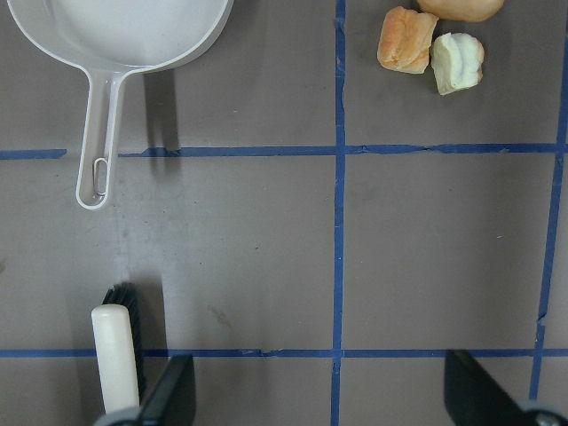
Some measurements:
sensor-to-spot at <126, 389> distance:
44.7 centimetres
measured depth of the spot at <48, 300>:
48.9 centimetres
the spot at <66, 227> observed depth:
47.2 centimetres
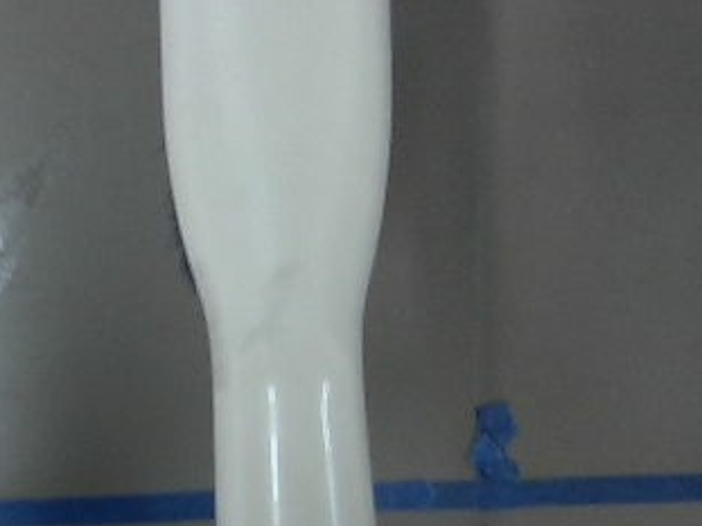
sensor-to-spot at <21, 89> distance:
32.2 centimetres
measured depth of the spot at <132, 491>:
33.6 centimetres
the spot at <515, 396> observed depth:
35.2 centimetres
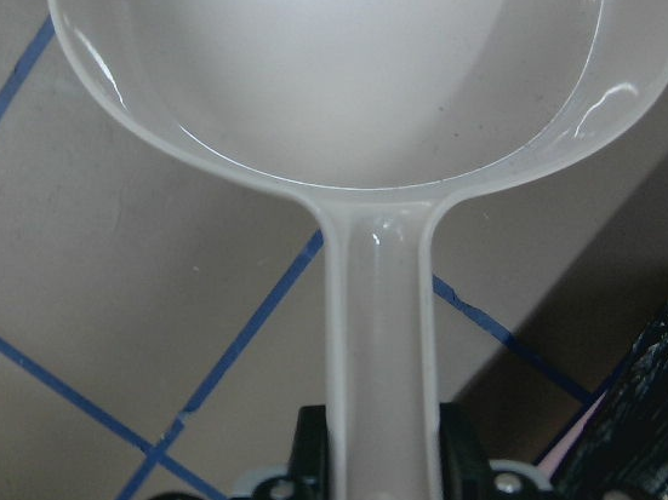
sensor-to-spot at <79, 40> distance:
19.7 centimetres
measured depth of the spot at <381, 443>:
13.9 centimetres
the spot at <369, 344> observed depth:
14.8 centimetres
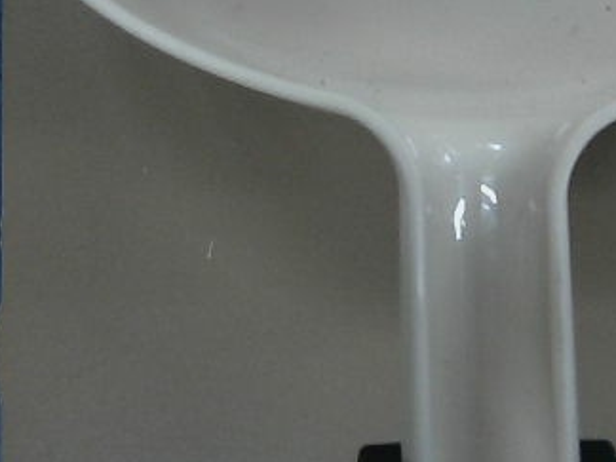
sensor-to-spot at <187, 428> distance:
24.4 centimetres
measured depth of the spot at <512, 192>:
15.7 centimetres
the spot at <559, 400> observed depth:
14.6 centimetres
